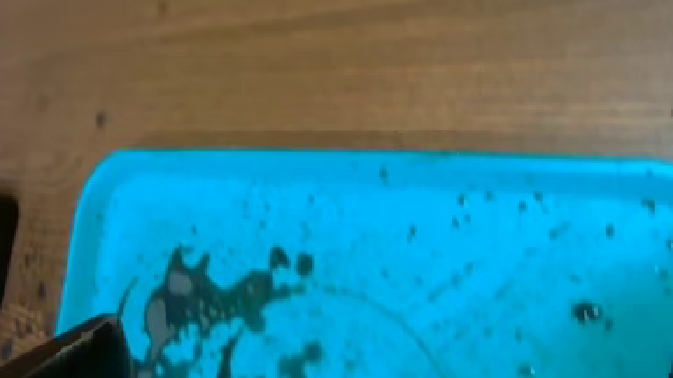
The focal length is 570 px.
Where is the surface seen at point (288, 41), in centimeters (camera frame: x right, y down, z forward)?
(-2.9, -9.0, 34.2)

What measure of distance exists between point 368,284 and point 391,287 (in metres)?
0.013

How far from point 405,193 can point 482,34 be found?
0.087 metres

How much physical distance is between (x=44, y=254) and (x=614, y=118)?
1.392ft

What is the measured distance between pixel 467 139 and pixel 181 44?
0.756ft

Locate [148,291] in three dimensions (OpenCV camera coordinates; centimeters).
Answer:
(-11.9, 6.4, 38.3)

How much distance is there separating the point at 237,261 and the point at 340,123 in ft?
0.331

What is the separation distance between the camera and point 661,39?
0.711 feet

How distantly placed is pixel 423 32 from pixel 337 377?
17.9cm

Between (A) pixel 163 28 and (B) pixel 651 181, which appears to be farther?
(A) pixel 163 28

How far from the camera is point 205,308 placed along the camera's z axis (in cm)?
35.0

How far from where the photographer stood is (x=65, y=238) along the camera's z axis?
45.4cm

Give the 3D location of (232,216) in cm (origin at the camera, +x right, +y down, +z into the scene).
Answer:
(-6.0, 1.5, 34.7)

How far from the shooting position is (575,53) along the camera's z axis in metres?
0.238

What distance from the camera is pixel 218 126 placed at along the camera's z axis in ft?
1.212

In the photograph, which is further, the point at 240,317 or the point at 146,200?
the point at 146,200

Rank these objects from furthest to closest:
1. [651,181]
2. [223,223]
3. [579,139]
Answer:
[223,223], [579,139], [651,181]

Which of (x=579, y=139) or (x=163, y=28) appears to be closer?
(x=579, y=139)

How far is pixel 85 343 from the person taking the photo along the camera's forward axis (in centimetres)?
8.9

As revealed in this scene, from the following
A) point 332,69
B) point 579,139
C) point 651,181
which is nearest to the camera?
point 651,181

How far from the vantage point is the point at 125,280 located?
1.305 ft

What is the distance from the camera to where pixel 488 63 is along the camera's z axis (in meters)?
0.263

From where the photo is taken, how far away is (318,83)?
324mm
